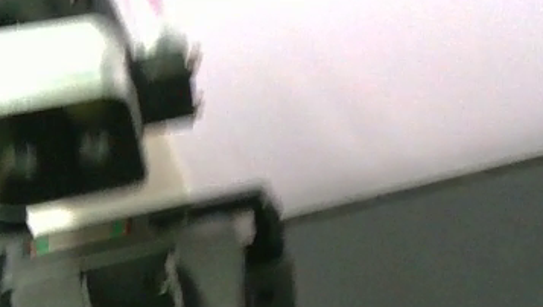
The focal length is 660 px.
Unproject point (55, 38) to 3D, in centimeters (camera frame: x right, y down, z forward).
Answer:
(-5.1, -2.7, 16.4)

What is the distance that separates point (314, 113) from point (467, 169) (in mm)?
255

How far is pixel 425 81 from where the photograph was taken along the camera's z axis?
78.8 centimetres

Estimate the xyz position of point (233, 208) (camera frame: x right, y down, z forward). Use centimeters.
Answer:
(-1.2, 1.8, 21.4)

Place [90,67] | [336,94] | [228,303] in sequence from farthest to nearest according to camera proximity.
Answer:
[336,94], [228,303], [90,67]

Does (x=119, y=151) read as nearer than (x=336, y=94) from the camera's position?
Yes

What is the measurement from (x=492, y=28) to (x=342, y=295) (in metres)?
0.365

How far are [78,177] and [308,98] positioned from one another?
592mm

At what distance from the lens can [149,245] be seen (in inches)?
7.69

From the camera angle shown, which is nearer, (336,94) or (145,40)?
(145,40)

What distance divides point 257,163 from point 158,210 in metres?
0.572

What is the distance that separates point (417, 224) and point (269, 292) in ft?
1.763

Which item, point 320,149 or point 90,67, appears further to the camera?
point 320,149

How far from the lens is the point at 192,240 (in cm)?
19.3

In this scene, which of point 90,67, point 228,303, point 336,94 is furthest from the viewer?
point 336,94

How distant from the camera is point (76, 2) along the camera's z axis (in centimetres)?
23.8

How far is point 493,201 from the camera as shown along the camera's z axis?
0.753 metres

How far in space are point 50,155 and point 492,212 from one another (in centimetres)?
65.1

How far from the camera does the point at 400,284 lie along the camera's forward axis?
0.651 m

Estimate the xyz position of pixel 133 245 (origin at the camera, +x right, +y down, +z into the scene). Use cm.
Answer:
(-4.1, 2.8, 19.6)

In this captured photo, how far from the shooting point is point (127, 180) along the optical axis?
0.584ft

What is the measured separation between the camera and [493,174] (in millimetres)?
794

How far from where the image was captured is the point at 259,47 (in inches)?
27.75
